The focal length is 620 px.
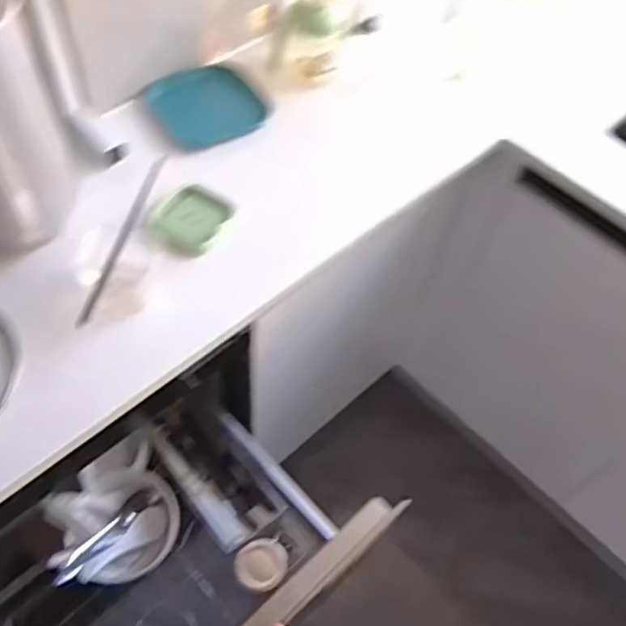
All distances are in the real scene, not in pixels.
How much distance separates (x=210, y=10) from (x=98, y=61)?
0.179 meters

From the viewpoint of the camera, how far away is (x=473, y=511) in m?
1.367

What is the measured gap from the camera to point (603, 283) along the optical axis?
1.092 metres

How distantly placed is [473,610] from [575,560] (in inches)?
9.65

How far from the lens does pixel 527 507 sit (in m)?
1.341

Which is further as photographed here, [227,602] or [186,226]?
[227,602]

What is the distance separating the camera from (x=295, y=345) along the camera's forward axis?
924 mm

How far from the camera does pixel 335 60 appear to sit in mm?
879

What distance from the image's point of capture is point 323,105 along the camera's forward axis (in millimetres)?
858

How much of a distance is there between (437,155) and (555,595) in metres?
1.003

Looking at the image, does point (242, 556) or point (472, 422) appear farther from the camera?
point (472, 422)

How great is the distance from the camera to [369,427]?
1395mm

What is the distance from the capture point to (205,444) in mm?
944

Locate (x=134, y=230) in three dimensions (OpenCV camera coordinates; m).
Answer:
(-0.191, -0.084, 0.653)

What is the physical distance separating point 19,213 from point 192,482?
46.4cm

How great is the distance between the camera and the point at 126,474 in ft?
2.858

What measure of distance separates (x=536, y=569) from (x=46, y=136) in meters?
1.271

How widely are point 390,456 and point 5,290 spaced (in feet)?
3.182

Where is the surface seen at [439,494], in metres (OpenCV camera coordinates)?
(0.283, 0.418, 1.380)

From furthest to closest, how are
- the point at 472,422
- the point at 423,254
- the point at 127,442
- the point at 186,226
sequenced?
the point at 472,422, the point at 423,254, the point at 127,442, the point at 186,226

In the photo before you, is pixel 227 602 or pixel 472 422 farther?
pixel 472 422

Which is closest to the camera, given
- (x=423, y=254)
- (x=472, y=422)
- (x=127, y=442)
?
(x=127, y=442)

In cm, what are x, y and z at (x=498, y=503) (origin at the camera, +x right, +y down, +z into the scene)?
(40.8, 43.0, 135.7)
